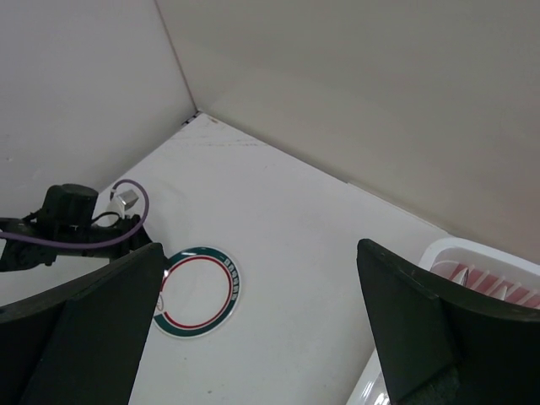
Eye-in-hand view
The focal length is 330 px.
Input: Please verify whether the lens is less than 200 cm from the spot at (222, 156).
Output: Yes.
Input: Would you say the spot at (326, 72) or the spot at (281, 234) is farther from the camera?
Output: The spot at (281, 234).
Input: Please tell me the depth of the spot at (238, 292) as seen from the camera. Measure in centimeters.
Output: About 62.6 cm.
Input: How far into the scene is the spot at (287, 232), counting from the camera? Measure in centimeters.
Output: About 69.3 cm.
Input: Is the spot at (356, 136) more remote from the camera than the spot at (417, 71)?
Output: Yes.
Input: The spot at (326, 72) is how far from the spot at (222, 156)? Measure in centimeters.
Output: About 36.0 cm.
